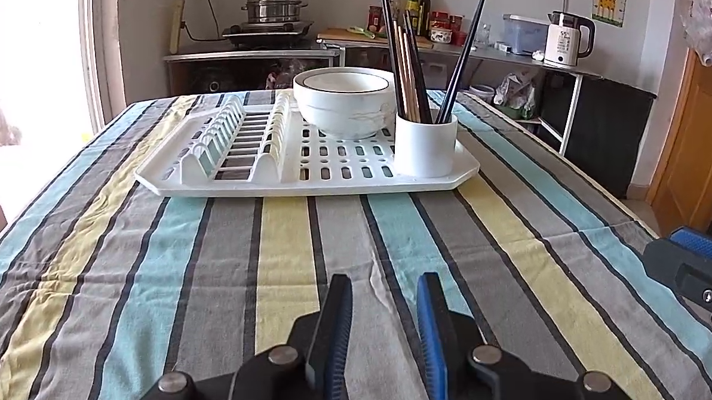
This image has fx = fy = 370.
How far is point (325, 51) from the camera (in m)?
1.26
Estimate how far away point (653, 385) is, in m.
0.17
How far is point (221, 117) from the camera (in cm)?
46.2
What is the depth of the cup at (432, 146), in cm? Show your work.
Physical size ≈ 6.3 cm
Edges: (395, 146), (455, 147)
Size in the image = √((455 − 395)² + (147 − 146)²) = 60 px
Distance = focal length × physical size ÷ size in the image = 370 × 6.3 ÷ 60 = 38.9 cm
